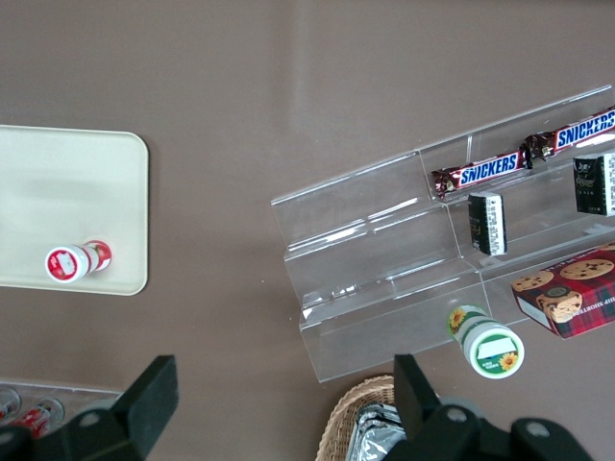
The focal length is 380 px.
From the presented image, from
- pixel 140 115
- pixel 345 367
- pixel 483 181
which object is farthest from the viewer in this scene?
pixel 140 115

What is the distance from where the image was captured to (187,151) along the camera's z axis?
0.579 m

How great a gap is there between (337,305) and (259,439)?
0.279m

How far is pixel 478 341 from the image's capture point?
34.9 cm

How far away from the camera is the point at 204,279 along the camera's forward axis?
0.606 m

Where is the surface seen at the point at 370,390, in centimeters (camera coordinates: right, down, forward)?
(8.5, 24.4, 57.3)

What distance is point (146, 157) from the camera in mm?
582

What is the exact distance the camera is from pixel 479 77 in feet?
1.784

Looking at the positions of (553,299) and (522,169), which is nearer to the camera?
(553,299)

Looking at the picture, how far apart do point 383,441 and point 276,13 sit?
636 mm

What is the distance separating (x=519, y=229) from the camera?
564 mm

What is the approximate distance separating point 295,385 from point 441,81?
51.8cm

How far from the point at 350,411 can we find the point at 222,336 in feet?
0.777

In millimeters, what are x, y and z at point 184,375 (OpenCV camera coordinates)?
(-219, 250, 650)

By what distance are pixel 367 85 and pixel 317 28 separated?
0.348 feet

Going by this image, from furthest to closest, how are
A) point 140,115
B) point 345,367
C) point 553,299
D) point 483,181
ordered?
point 140,115, point 483,181, point 345,367, point 553,299

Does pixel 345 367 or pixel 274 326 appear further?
pixel 274 326

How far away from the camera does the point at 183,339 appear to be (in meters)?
0.622

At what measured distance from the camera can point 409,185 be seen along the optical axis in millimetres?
566

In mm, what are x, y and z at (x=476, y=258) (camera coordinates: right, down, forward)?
(228, 44, 537)

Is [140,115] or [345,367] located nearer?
[345,367]

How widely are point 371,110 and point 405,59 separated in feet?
0.275

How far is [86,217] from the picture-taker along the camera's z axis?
0.604 metres
